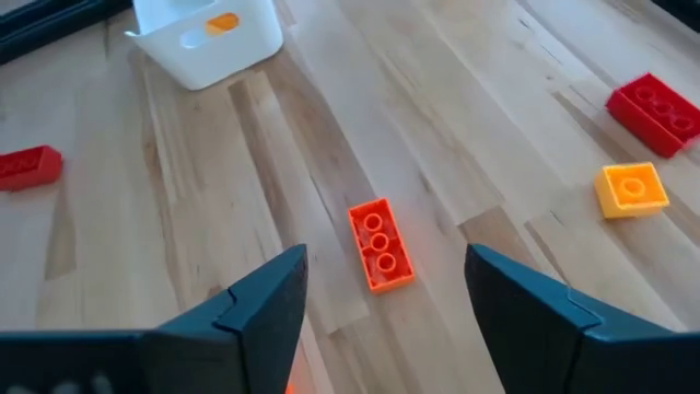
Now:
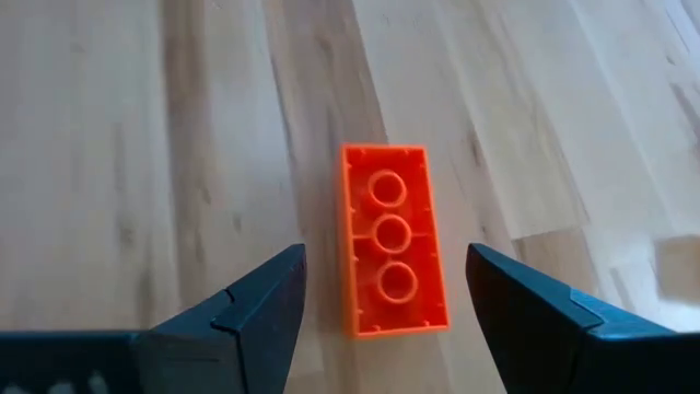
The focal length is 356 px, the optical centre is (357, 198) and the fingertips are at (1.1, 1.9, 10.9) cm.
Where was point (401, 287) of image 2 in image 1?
[389, 263]
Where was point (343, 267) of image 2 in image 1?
[361, 263]
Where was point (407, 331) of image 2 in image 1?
[394, 281]
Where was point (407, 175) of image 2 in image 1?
[381, 213]
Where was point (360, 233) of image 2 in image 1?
[364, 246]
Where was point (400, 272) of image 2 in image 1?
[387, 257]
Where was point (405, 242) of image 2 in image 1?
[386, 243]
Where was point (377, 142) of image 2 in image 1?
[365, 201]
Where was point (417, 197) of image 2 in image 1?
[387, 222]
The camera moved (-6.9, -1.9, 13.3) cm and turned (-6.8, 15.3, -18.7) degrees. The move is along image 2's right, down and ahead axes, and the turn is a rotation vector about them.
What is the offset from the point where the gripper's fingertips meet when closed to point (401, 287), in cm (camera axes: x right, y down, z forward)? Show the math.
Match in image 1: (389, 263)
Lens distortion: small
With the camera's turn undone = (389, 263) rotated by (6.8, -15.3, 18.7) degrees = (279, 213)
Disparity in x = 279 - 401 = -122 px
Pixels from centre = 279 - 357 = -78 px
Depth = (focal length * move right - pixels from centre * move ahead) / disparity = (356 * (-6.9) - (-78) * 13.3) / (-122) = (-2456.4 - (-1037.4)) / (-122) = -1419 / (-122) = 11.6 cm
Right of the camera = (x - centre x) * depth / focal length = (401 - 357) * 11.6 / 356 = 1.4 cm
Down from the camera = (y - centre y) * depth / focal length = (287 - 198) * 11.6 / 356 = 2.9 cm
Offset = (right, down, depth) - fingertips = (1.4, 2.9, 11.6) - (1.1, 1.9, 10.9) = (0.3, 1.0, 0.7) cm
If I closed now, would that point be between the fingertips? maybe
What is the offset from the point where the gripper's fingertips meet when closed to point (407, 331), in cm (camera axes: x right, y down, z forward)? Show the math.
Match in image 1: (394, 281)
Lens distortion: small
With the camera's turn undone = (394, 281) rotated by (6.8, -15.3, 18.7) degrees = (278, 231)
Disparity in x = 278 - 407 = -129 px
Pixels from centre = 278 - 357 = -79 px
Depth = (focal length * move right - pixels from centre * move ahead) / disparity = (356 * (-6.9) - (-79) * 13.3) / (-129) = (-2456.4 - (-1050.7)) / (-129) = -1405.7 / (-129) = 10.9 cm
Right of the camera = (x - centre x) * depth / focal length = (407 - 357) * 10.9 / 356 = 1.5 cm
Down from the camera = (y - centre y) * depth / focal length = (331 - 198) * 10.9 / 356 = 4.1 cm
Offset = (right, down, depth) - fingertips = (1.5, 4.1, 10.9) - (1.1, 1.9, 10.9) = (0.4, 2.2, 0.0) cm
If I closed now, would that point be between the fingertips? no
